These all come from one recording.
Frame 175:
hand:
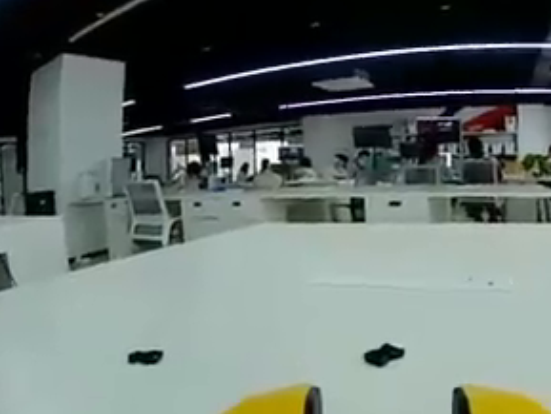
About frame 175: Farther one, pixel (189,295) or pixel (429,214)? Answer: Pixel (429,214) is farther.
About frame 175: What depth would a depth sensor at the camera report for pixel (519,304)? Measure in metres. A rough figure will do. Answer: I'd say 0.4 meters.
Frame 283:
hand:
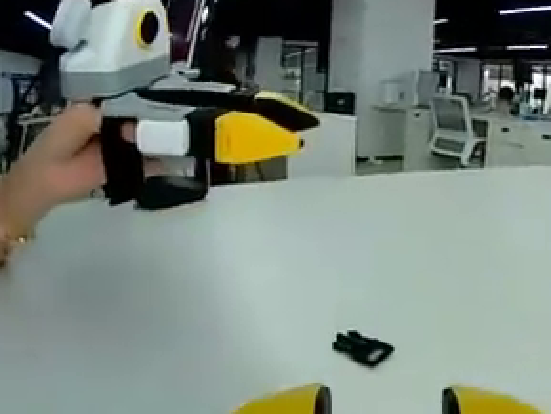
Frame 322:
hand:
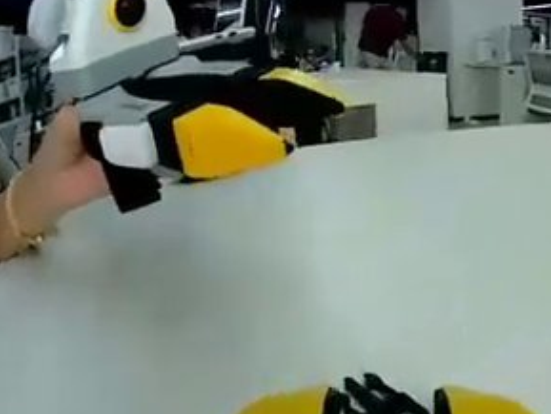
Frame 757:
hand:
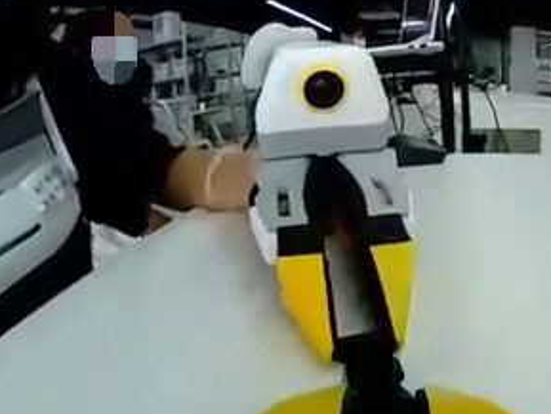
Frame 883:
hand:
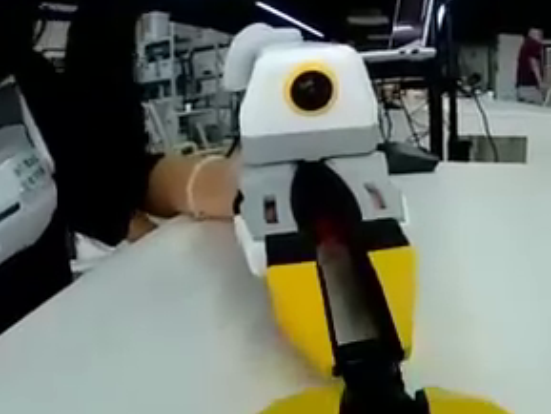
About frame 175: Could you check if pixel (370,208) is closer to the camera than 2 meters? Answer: nope
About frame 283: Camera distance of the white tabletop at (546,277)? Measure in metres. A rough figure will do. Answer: Estimated at 0.3 meters.
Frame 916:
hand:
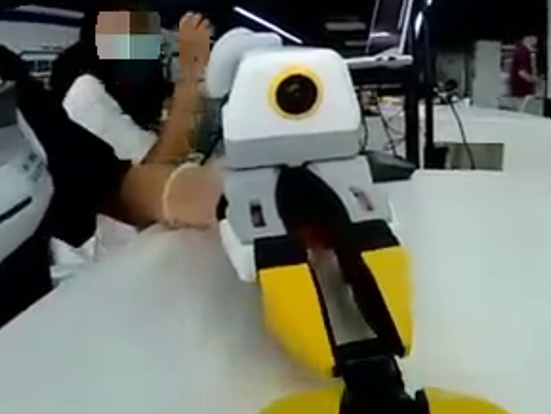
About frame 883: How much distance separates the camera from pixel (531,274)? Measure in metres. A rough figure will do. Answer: 0.2 meters or so.
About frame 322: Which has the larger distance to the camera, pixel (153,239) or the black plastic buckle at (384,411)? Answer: Pixel (153,239), it's more distant.
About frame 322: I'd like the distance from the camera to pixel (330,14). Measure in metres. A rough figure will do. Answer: I'd estimate 5.2 meters.
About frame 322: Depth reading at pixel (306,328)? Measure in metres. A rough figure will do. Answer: The camera is 0.2 meters from pixel (306,328).
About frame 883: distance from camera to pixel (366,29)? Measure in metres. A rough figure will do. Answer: Around 5.1 meters.
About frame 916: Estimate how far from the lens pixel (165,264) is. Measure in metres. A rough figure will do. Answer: Pixel (165,264) sits about 0.3 meters away.
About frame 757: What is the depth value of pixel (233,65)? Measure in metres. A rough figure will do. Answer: It's 5.7 meters away.
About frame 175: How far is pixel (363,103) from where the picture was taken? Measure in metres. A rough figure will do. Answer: Depth: 5.0 meters.
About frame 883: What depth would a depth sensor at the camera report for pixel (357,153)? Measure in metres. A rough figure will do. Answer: Roughly 0.2 meters from the viewpoint.
